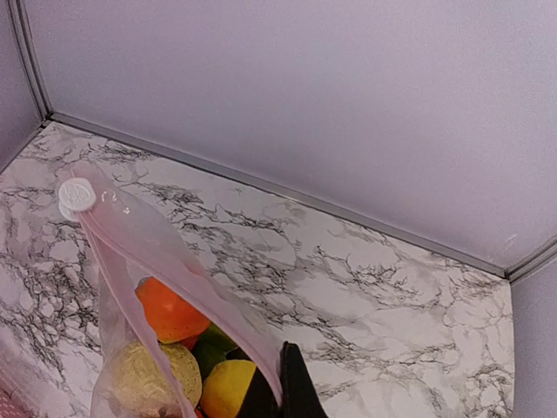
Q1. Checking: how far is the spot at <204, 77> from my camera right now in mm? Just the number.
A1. 434

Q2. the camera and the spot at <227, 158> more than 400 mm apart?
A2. yes

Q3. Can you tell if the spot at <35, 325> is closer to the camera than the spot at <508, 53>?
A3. no

